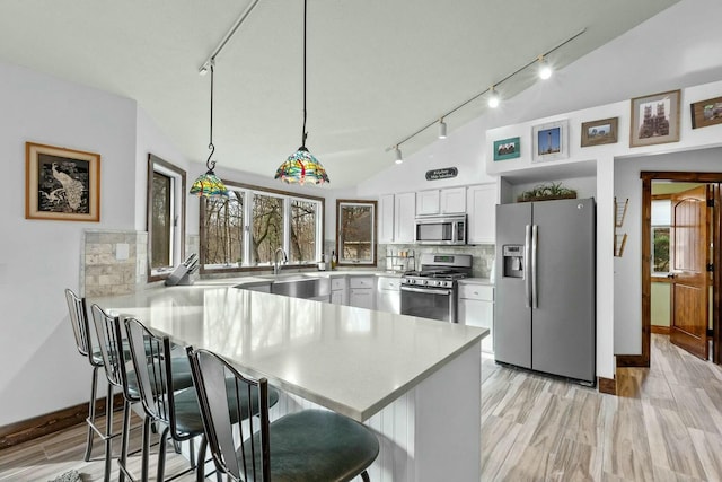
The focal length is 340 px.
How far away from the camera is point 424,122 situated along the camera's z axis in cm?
429

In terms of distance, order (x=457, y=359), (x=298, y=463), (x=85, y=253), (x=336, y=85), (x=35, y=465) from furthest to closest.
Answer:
(x=336, y=85) > (x=85, y=253) > (x=35, y=465) > (x=457, y=359) > (x=298, y=463)

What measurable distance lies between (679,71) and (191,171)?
4944 mm

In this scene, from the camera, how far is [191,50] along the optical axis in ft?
7.56

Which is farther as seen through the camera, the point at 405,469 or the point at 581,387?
the point at 581,387

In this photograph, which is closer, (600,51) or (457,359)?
(457,359)

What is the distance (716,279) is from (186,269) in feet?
18.1

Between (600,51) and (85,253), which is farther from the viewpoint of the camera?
(600,51)

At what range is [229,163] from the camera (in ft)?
13.5

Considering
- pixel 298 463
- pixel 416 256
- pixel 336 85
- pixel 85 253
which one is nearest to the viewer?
pixel 298 463

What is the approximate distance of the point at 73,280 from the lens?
2.47 metres

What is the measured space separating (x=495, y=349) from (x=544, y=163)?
200 centimetres

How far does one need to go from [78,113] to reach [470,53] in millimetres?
3216

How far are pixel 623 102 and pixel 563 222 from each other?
1.15 metres

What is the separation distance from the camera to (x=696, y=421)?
8.28 ft

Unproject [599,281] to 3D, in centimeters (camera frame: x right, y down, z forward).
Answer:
(216, 37, 312)

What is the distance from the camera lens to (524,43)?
3.18 meters

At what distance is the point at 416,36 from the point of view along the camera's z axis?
9.11ft

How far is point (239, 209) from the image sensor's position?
447cm

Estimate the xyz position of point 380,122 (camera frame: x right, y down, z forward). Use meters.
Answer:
(0.23, -1.38, 4.02)

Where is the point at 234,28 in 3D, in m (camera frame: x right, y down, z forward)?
(-0.81, -1.36, 2.21)

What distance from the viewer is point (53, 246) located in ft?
7.81

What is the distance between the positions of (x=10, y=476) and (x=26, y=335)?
82 cm
